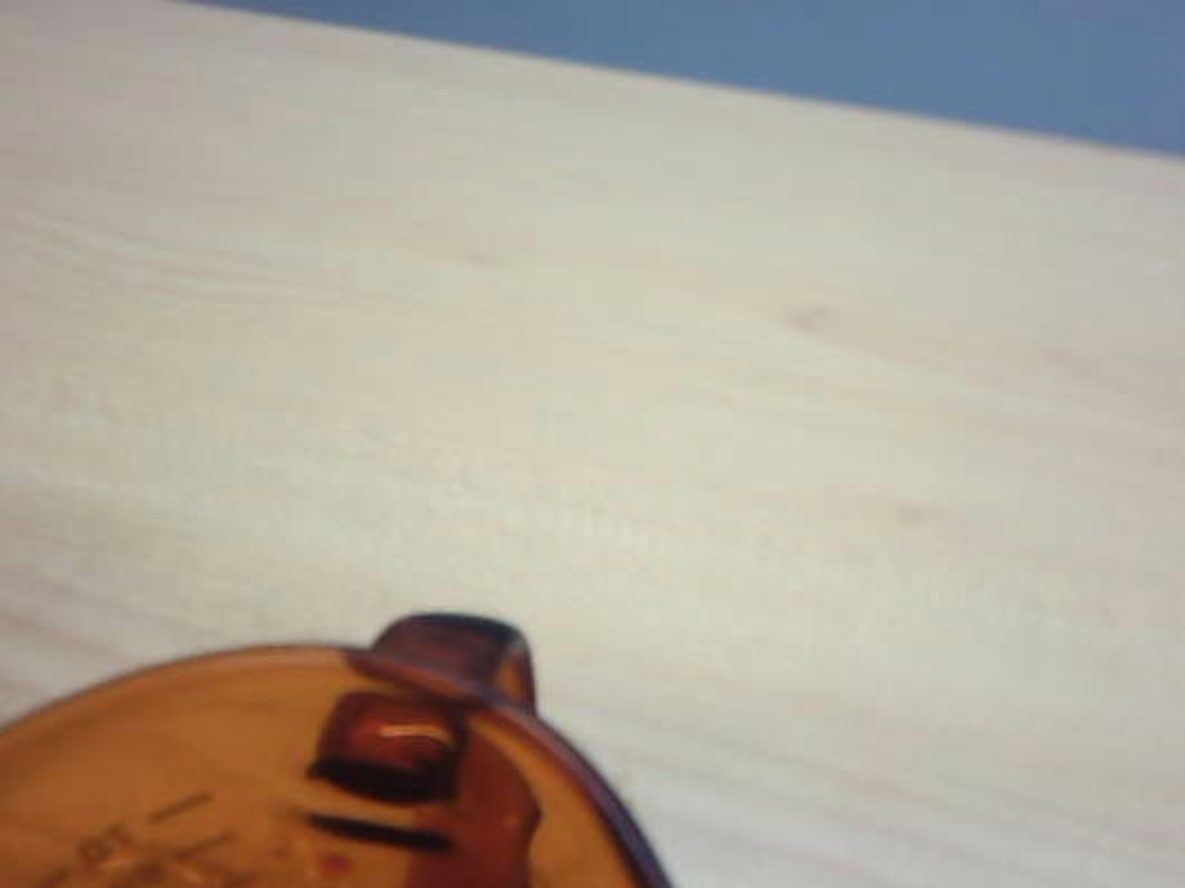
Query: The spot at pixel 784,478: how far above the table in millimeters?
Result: approximately 0 millimetres
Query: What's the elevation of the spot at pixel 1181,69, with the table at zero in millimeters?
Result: approximately 34 millimetres
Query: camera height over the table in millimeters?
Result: approximately 128 millimetres
